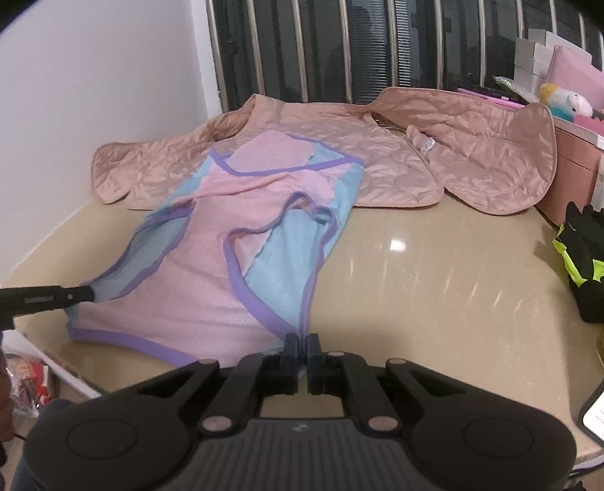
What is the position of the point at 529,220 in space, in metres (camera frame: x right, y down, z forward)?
(0.309, -0.043, 0.292)

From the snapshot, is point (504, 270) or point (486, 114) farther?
point (486, 114)

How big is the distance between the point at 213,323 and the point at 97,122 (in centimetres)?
62.4

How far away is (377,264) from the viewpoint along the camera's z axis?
0.25 meters

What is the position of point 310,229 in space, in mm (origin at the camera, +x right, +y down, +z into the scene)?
(9, -16, 291)

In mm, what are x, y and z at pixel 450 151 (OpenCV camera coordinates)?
(291, -193, 482)

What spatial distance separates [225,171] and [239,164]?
0.214 feet

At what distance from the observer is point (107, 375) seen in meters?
0.17

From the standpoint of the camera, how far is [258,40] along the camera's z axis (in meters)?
0.68

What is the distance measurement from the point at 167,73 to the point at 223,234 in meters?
0.74

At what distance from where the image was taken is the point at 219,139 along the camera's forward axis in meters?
0.69

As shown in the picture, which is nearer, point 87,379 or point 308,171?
point 87,379

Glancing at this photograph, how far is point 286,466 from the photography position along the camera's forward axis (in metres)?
0.04

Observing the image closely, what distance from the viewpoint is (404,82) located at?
728 millimetres

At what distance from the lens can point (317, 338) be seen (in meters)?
0.13

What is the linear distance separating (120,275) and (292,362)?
0.849 feet

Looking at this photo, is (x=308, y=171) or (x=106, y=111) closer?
(x=308, y=171)

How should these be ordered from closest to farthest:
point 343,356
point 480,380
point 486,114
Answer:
point 343,356 < point 480,380 < point 486,114

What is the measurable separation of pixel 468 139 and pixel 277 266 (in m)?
0.49

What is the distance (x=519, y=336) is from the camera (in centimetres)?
16.3

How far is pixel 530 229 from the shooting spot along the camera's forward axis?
27.4cm

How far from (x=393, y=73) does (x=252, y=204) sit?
639 mm

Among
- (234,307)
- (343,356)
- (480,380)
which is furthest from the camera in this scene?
(234,307)
